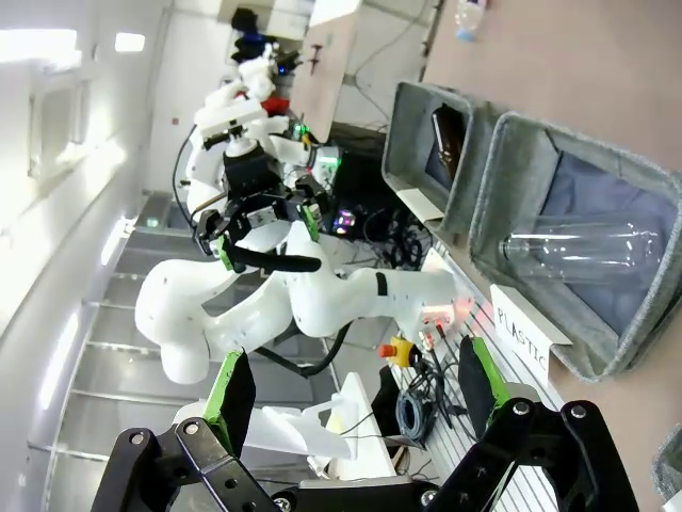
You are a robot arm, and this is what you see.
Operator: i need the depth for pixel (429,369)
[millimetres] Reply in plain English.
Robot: In this image, the depth of pixel (429,369) is roughly 947 millimetres.
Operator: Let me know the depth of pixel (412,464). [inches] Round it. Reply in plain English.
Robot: The camera is separated from pixel (412,464) by 89 inches.
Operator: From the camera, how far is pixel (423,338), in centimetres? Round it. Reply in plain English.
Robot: The range from the camera to pixel (423,338) is 94 centimetres.
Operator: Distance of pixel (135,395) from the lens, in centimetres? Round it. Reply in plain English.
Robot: From where the picture was taken, pixel (135,395) is about 288 centimetres away.
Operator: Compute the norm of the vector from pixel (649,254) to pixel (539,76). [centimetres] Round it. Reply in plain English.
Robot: The distance separating pixel (649,254) and pixel (539,76) is roughly 33 centimetres.
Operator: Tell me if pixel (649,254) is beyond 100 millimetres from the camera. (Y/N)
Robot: Y.
